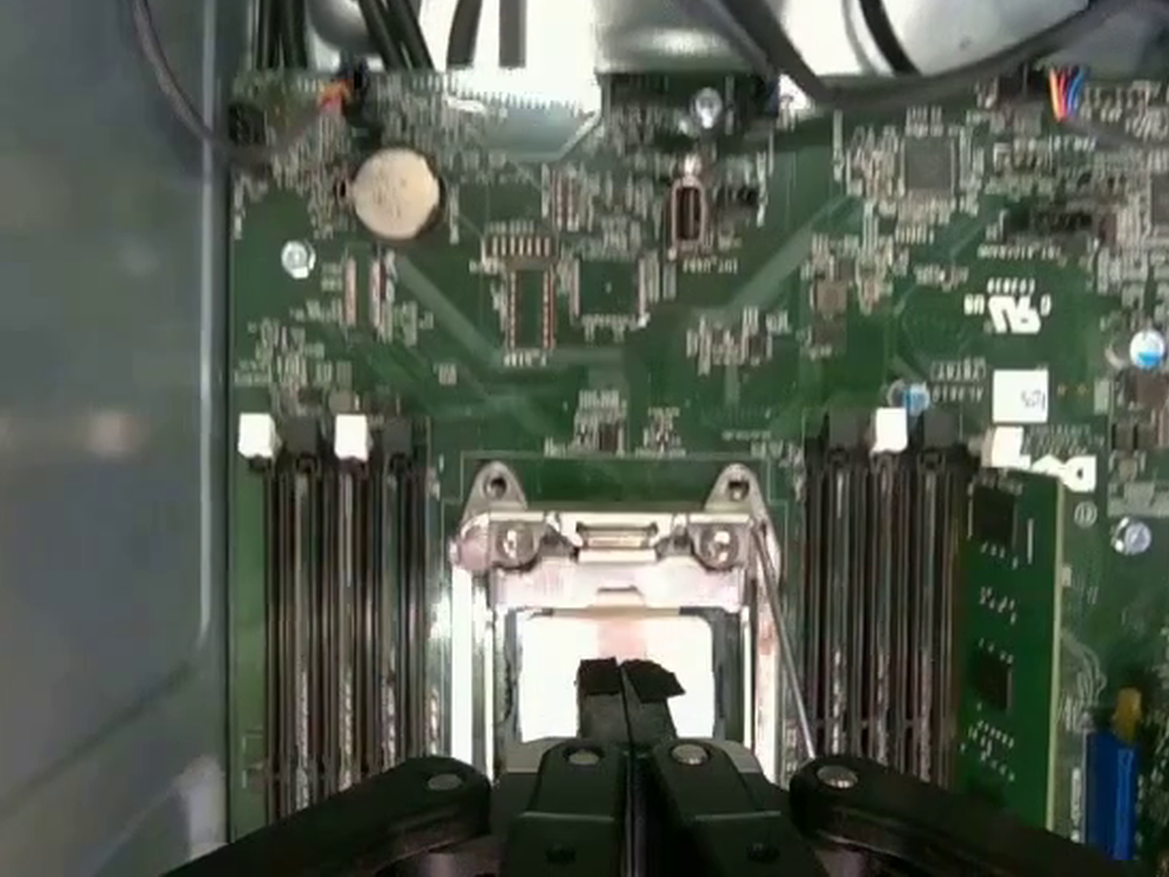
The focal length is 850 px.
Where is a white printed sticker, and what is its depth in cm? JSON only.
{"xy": [1018, 387], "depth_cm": 19.7}
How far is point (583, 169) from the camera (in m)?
0.197
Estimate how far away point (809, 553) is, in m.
0.195
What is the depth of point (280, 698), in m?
0.196
